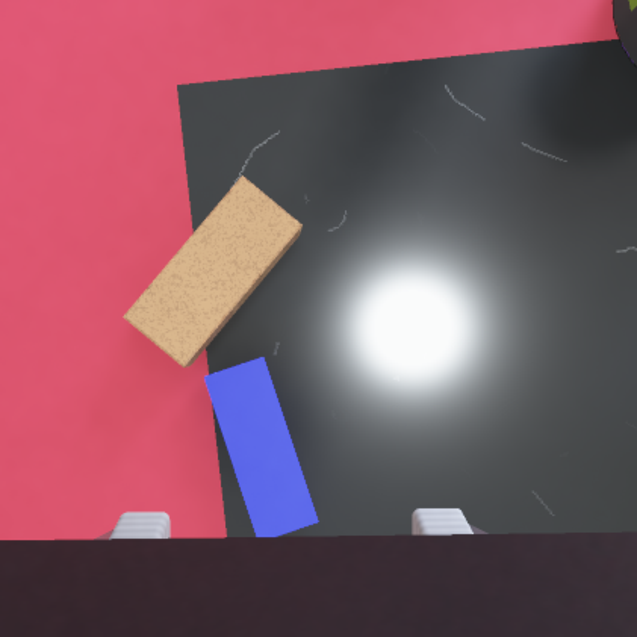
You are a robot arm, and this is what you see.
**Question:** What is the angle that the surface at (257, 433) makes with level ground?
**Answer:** 0 degrees.

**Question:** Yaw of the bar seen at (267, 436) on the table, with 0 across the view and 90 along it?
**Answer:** 71 degrees.

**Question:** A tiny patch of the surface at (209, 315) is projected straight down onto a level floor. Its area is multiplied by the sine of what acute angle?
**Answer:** 90 degrees.

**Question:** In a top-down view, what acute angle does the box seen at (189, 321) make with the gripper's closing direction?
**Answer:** 49 degrees.

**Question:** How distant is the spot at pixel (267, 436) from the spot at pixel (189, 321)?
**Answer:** 5cm.

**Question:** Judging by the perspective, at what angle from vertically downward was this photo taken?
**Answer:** 5 degrees.

